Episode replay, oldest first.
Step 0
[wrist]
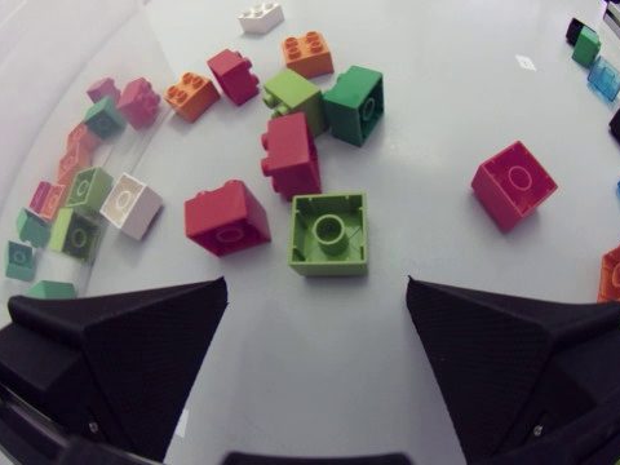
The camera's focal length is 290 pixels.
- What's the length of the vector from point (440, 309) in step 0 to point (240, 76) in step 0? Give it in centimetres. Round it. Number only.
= 18
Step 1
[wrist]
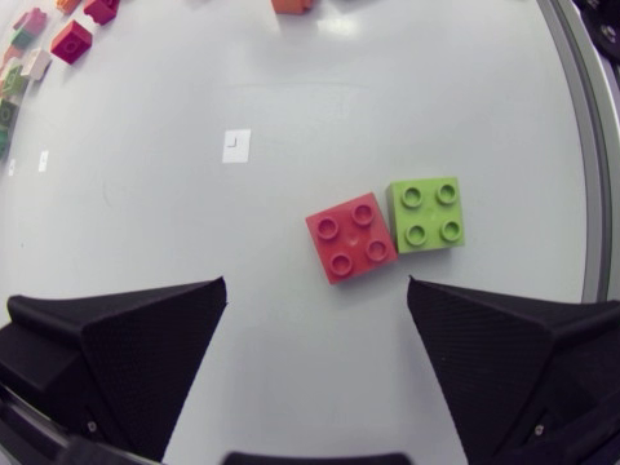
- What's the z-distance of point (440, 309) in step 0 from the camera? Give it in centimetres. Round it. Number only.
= 8
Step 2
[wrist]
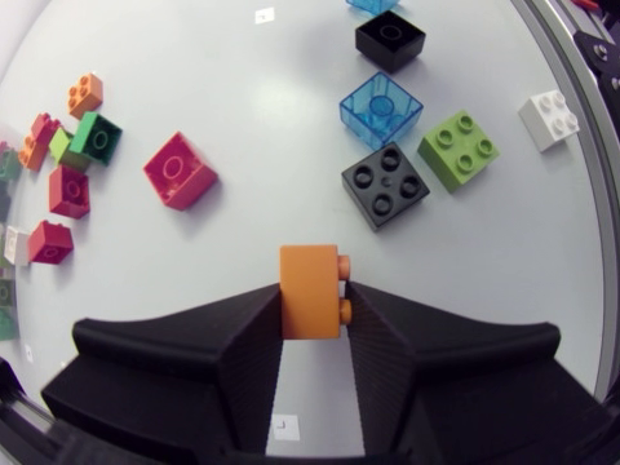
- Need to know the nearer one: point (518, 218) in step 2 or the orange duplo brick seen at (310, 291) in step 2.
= orange duplo brick seen at (310, 291) in step 2
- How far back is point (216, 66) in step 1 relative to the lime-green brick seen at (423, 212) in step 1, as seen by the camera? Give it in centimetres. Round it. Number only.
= 3
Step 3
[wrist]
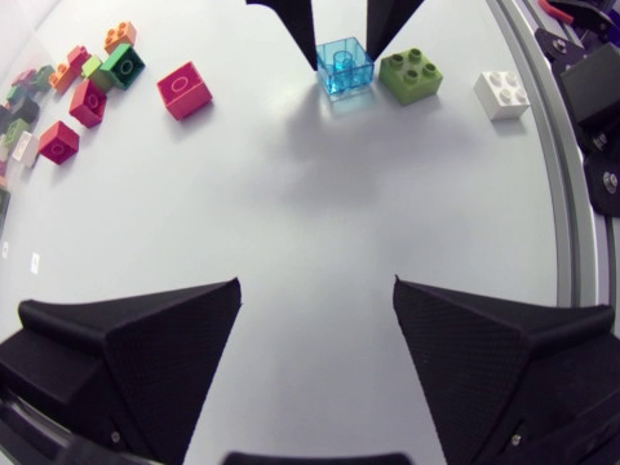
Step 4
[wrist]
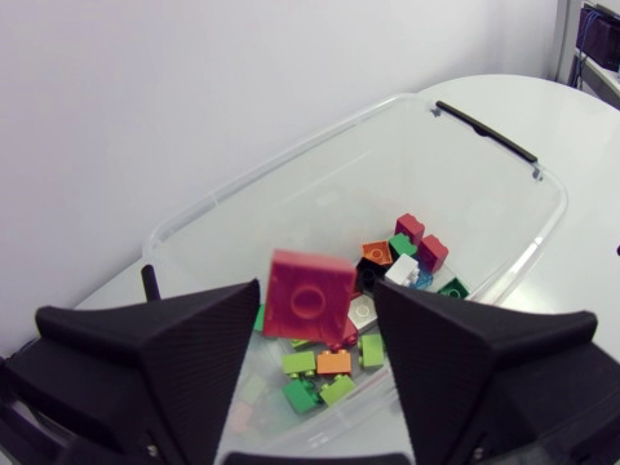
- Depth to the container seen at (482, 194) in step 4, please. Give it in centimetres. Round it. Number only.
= 23
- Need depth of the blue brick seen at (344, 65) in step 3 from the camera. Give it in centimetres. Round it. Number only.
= 17
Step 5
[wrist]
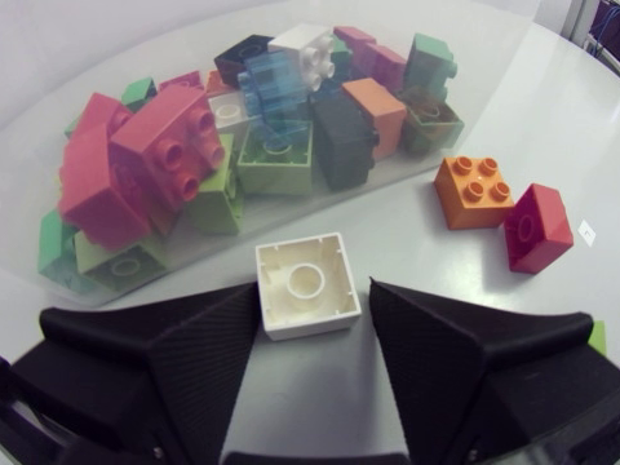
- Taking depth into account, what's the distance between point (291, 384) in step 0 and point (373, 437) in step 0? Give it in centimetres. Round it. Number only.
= 4
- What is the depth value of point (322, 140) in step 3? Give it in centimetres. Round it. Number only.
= 18
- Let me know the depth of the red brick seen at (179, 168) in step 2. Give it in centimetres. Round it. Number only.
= 15
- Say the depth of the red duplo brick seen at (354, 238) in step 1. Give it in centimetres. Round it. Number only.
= 12
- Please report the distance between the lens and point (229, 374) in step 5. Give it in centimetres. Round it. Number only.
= 7
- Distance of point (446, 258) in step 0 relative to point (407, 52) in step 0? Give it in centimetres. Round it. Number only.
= 16
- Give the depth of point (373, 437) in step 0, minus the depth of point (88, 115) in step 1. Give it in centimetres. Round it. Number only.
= -6
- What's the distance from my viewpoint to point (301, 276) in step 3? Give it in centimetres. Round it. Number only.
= 16
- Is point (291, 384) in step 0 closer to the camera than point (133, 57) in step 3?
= yes
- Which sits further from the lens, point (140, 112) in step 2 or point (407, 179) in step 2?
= point (140, 112) in step 2
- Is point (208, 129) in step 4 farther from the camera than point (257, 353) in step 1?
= yes
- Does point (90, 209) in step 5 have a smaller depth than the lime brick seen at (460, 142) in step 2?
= yes
